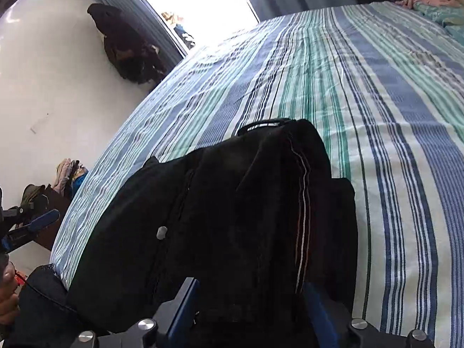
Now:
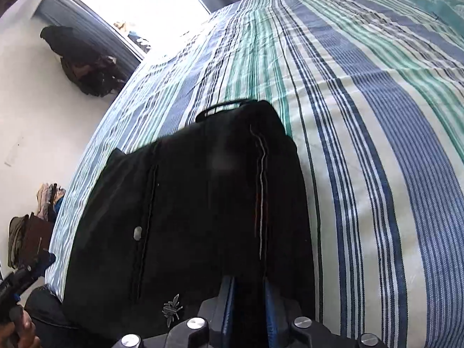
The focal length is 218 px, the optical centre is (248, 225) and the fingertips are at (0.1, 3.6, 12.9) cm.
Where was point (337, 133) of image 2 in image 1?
[396, 187]
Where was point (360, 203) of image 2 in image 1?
[410, 266]
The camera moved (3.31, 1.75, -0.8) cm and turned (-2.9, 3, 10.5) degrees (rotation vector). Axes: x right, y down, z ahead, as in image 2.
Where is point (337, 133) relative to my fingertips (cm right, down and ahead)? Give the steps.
Same point in image 1: (396, 187)
Lens distortion: too large to triangulate
Depth by eye ≈ 16.9 cm
Right of the camera ≈ 7.9 cm
Down from the camera ≈ -8.2 cm
From the fingertips = (right, down, depth) - fingertips = (7.9, -8.2, 16.9) - (0.1, 3.6, 12.9) = (7.8, -11.8, 4.0) cm
Is that point where the fingertips would close? no
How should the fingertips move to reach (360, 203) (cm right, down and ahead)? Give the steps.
Same point in image 1: (410, 266)
Lens distortion: too large to triangulate
Depth by eye ≈ 13.8 cm
Right of the camera ≈ 7.9 cm
Down from the camera ≈ -1.6 cm
From the fingertips = (right, down, depth) - fingertips = (7.9, -1.6, 13.8) - (0.1, 3.6, 12.9) = (7.8, -5.2, 0.9) cm
Is that point where the fingertips would close? no
